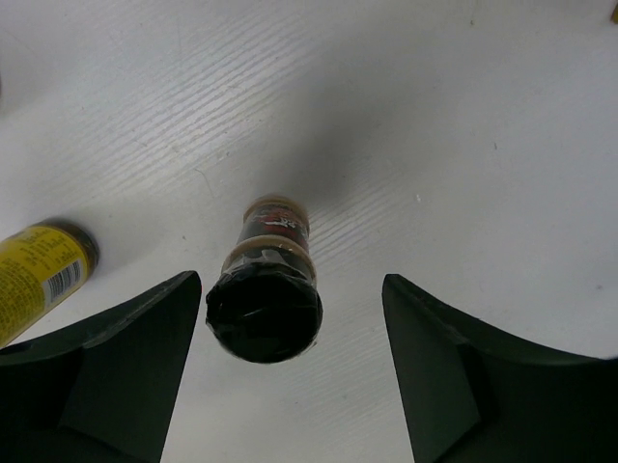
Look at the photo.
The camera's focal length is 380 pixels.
The spot at column 489, row 275 is at a depth of 0.251m.
From the viewpoint of this photo, the spot at column 125, row 75 is 0.199m away.
In this image, the depth of the spot at column 56, row 290 is roughly 0.190m.
The depth of the spot at column 346, row 183 is 0.225m.
The spot at column 420, row 161 lies at roughly 0.223m from the camera.
